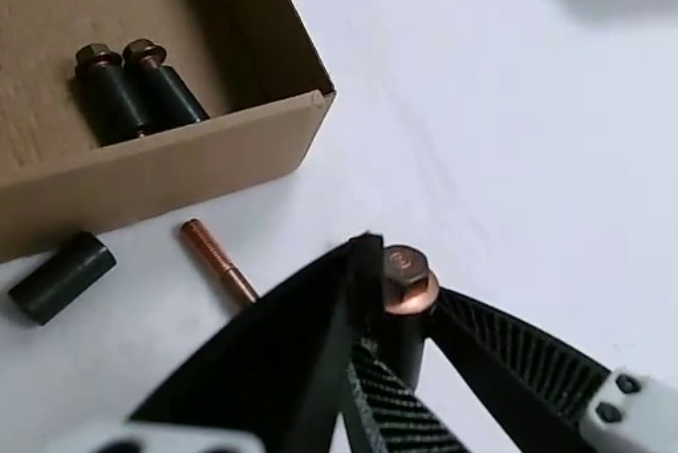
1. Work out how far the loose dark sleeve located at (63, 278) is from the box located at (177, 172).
0.056 m
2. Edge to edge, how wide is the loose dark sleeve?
0.017 m
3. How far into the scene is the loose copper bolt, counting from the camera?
0.255 m
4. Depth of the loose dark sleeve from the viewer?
0.226 m
